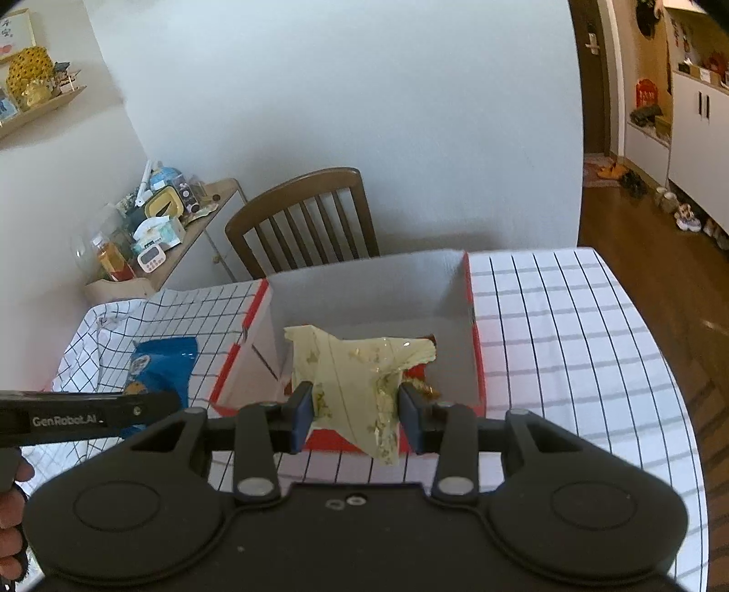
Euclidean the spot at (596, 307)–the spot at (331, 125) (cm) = 97
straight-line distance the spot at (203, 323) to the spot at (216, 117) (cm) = 83
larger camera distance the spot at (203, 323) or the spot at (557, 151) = spot at (557, 151)
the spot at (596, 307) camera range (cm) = 40
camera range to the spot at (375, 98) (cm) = 93
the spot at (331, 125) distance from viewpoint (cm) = 101
